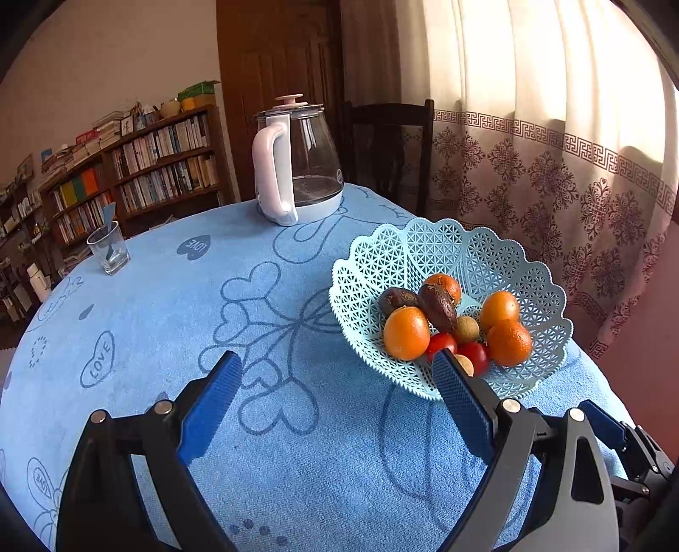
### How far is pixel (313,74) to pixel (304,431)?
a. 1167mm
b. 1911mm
b. 1911mm

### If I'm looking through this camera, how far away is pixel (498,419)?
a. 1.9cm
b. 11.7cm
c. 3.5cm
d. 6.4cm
d. 6.4cm

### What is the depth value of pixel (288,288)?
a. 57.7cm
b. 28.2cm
b. 28.2cm

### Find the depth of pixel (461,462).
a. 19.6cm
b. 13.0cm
b. 13.0cm

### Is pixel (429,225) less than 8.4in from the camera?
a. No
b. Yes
a. No

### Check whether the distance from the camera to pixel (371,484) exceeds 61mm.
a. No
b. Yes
b. Yes

